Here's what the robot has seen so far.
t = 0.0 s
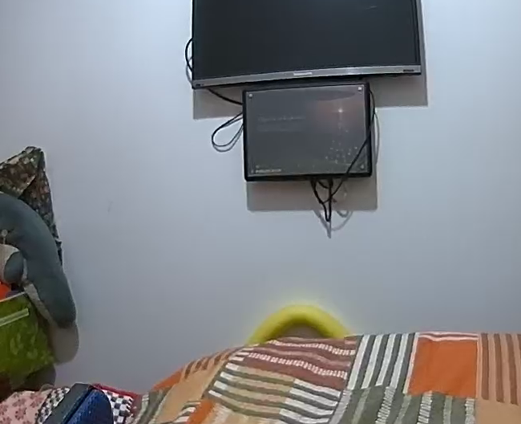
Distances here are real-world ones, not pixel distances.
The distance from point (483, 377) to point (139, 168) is 1.34 meters.
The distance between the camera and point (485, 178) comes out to 1.44 meters.
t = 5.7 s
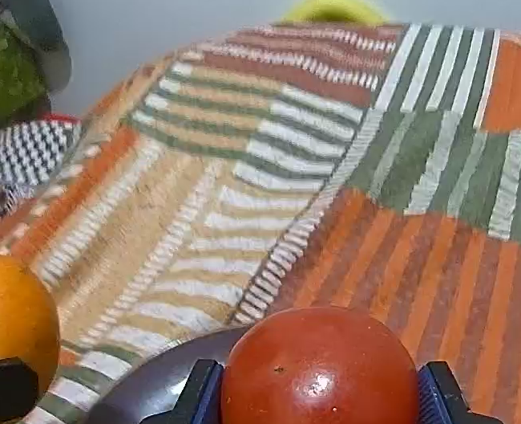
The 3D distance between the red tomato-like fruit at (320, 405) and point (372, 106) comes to 0.38 meters.
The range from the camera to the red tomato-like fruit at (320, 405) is 0.10 meters.
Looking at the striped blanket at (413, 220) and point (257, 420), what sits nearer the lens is point (257, 420).
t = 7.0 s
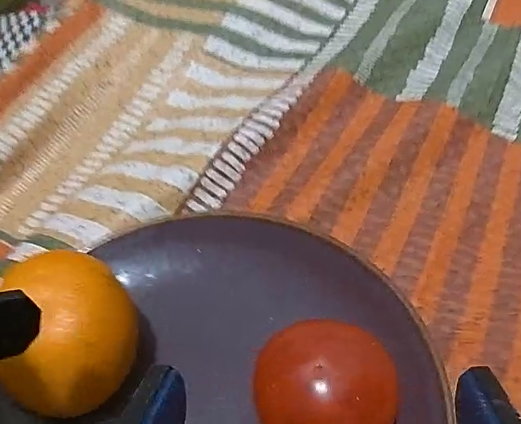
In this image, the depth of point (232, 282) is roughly 0.21 meters.
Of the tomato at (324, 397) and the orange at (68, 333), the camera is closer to the tomato.
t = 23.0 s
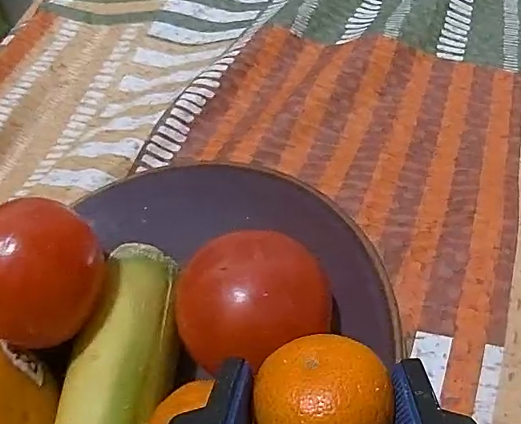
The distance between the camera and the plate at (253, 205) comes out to 0.20 meters.
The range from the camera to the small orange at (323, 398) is 0.11 meters.
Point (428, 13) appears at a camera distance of 0.29 meters.
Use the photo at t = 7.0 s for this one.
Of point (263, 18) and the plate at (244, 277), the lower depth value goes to the plate at (244, 277).
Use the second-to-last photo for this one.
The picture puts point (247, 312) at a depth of 0.20 meters.
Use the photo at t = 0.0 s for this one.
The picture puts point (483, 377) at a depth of 0.73 meters.
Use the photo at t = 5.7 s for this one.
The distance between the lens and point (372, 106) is 0.44 meters.
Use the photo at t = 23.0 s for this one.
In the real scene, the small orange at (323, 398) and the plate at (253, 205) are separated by 0.10 meters, point to point.
